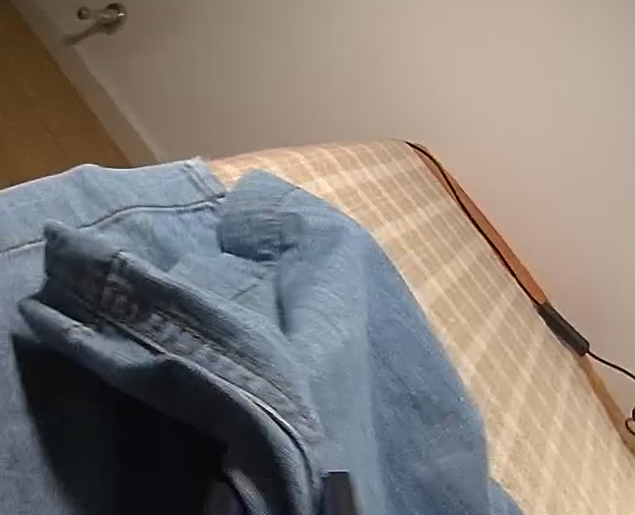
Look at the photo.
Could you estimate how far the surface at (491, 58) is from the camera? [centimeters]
51.7 cm
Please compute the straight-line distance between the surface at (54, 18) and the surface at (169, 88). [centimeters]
27.5 cm
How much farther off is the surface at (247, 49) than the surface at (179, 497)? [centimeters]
50.6 cm
